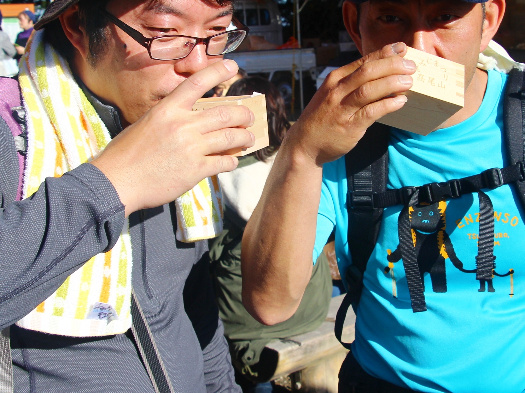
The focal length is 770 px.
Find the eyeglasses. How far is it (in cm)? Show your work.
Position in the image: (181, 41)
Edge pixels: (104, 13), (238, 46)
Apparent span = √((238 - 104)² + (46 - 13)²) = 138 px
Physical span ≈ 16.9 cm
Depth = focal length · physical span / apparent span = 770 · 16.9 / 138 = 94.3 cm
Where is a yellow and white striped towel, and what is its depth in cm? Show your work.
Position in the image: (64, 151)
Edge pixels: (40, 31), (125, 330)
Apparent span = √((125 - 40)² + (330 - 31)²) = 311 px
Physical span ≈ 35.7 cm
Depth = focal length · physical span / apparent span = 770 · 35.7 / 311 = 88.4 cm
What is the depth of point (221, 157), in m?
0.77
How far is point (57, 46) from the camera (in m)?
0.98
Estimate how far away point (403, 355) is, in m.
0.94
